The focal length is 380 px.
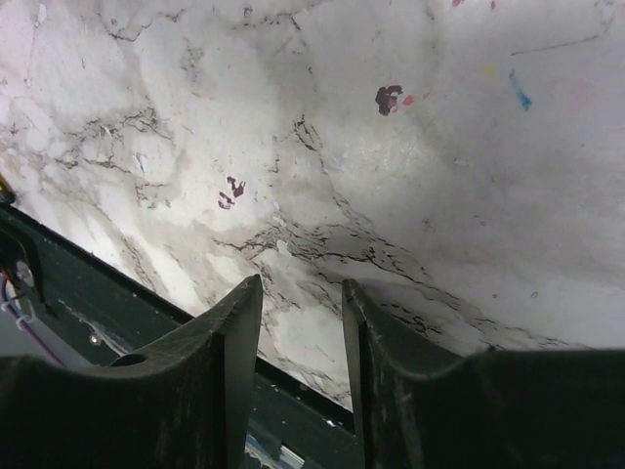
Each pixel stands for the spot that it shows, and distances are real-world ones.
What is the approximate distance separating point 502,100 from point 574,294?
0.190 feet

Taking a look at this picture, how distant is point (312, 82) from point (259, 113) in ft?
0.089

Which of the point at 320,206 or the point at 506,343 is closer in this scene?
the point at 506,343

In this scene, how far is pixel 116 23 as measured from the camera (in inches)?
6.77

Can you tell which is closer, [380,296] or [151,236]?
[380,296]

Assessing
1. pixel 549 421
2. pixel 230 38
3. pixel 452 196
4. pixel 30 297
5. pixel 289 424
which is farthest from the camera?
pixel 30 297

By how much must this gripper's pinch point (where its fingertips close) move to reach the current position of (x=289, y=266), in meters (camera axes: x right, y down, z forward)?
(-0.005, -0.007, 0.018)

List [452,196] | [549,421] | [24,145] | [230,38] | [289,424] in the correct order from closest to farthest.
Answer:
[549,421], [452,196], [230,38], [289,424], [24,145]

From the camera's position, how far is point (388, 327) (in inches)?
3.70

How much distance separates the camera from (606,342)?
0.107 metres

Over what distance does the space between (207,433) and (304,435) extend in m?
0.149

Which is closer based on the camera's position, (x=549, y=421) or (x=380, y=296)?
(x=549, y=421)

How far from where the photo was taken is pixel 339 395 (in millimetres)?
181

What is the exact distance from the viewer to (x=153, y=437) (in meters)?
0.058

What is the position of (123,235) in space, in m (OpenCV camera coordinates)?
(-0.122, -0.001, 0.242)

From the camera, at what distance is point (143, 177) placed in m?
0.205

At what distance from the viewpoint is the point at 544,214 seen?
0.104m

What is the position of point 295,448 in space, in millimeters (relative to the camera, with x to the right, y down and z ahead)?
(-12, 122, 219)

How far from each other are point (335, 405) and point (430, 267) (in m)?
0.097

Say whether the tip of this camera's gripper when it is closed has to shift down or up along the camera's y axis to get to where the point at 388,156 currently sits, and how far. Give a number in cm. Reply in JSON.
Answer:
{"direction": "up", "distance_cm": 4.5}

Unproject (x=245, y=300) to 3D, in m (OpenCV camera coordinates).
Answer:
(-0.022, 0.020, 0.118)

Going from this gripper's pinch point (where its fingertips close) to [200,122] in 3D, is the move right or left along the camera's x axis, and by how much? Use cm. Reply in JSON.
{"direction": "left", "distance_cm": 4.4}

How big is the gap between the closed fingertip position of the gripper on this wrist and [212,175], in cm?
6.7

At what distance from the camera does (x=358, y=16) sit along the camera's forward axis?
0.112 m

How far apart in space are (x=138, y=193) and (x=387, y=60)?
16.0cm

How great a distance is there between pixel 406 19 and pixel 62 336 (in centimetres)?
43.4

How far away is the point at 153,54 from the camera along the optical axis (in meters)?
0.166
